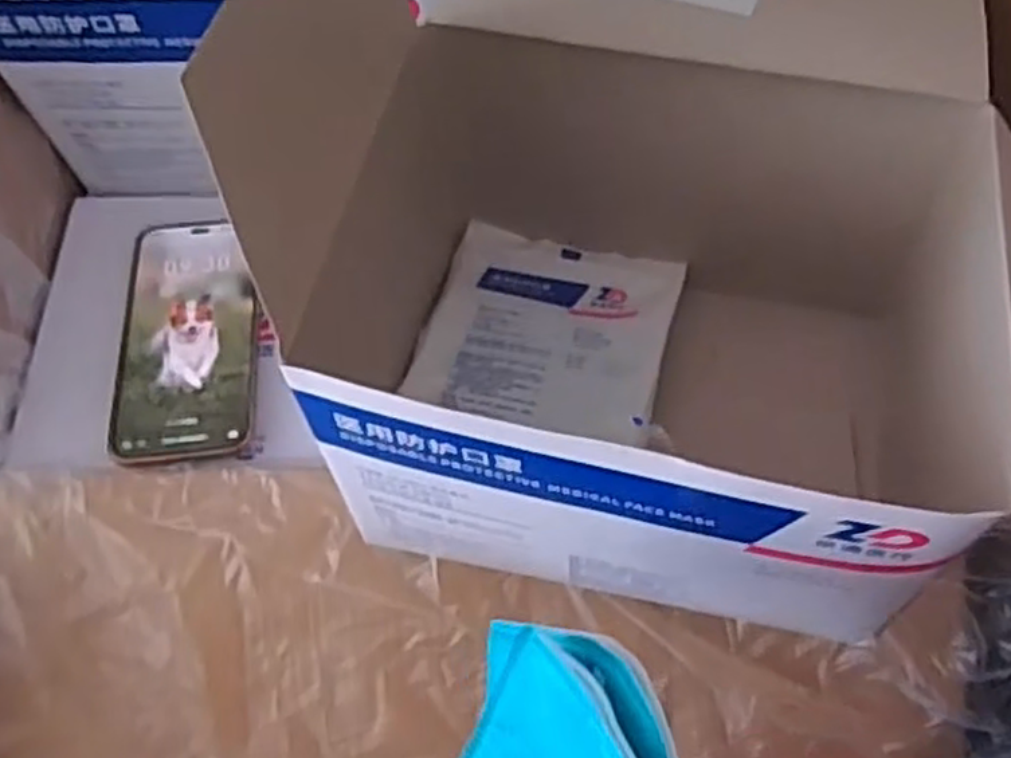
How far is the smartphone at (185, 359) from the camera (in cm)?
54.5
